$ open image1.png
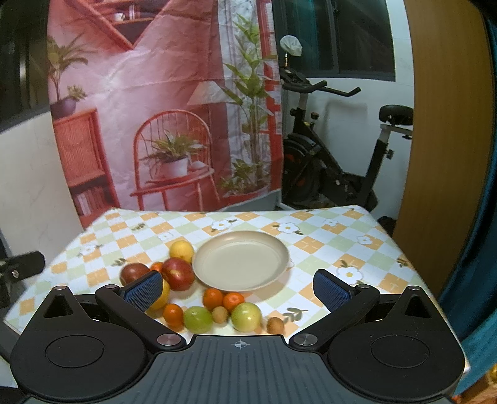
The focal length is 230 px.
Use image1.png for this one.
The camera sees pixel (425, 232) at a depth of sixty-five centimetres.
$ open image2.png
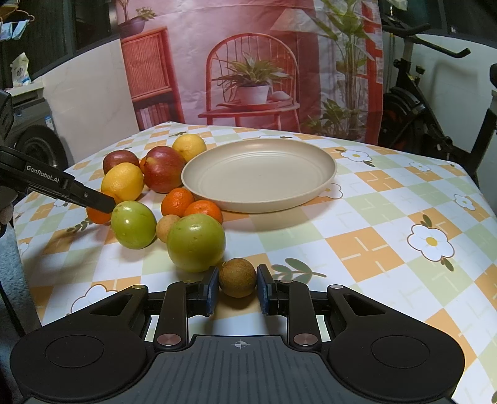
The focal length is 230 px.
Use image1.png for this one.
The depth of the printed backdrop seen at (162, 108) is ninety-five centimetres.
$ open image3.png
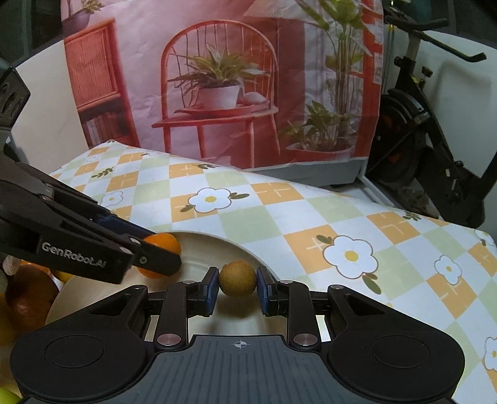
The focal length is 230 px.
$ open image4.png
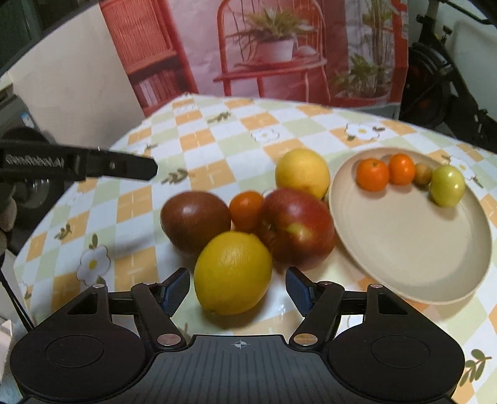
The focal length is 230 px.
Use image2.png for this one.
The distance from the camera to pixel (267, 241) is twenty-one centimetres.
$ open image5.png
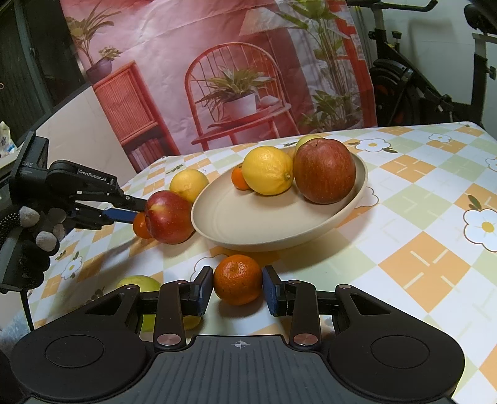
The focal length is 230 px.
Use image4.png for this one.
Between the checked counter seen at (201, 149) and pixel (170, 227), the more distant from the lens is the checked counter seen at (201, 149).
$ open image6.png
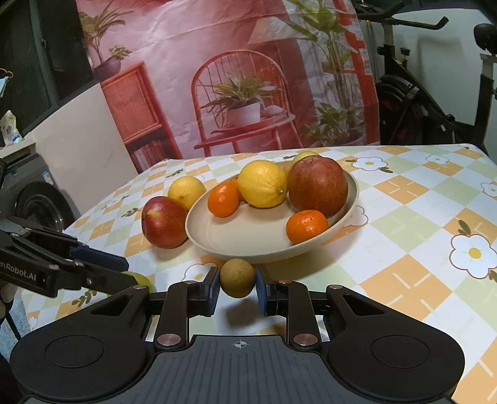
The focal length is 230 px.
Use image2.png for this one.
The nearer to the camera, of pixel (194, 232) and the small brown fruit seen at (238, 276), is the small brown fruit seen at (238, 276).
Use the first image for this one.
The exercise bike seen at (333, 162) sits one hundred twenty-five centimetres from the camera.
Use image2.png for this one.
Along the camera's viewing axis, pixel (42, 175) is fourteen centimetres out.
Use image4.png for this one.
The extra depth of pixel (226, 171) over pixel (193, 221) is twelve centimetres.
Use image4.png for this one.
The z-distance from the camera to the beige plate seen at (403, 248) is eighteen centimetres.
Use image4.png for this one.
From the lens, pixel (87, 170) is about eleven centimetres away.
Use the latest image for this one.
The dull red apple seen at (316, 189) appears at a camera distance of twenty centimetres.
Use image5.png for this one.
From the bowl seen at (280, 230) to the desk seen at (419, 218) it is thirteen centimetres.
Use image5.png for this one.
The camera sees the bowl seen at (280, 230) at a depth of twenty-one centimetres.
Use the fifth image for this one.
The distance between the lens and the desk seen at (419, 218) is sixteen centimetres.
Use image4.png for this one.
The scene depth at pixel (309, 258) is sixteen centimetres.
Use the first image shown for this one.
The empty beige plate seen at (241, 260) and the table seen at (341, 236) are twenty-six centimetres apart.
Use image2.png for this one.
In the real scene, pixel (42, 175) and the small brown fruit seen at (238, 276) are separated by eighteen centimetres, point to point.
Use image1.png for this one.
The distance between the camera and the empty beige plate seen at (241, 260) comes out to forty-nine centimetres.
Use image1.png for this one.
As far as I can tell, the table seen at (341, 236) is fifty-four centimetres from the camera.
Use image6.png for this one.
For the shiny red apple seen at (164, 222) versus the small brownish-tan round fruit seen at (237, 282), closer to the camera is the small brownish-tan round fruit.
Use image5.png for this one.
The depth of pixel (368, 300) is seven centimetres.
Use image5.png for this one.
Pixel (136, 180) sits sixty-two centimetres from the camera.
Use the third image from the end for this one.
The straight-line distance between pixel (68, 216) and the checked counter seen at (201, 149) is twenty-five centimetres.
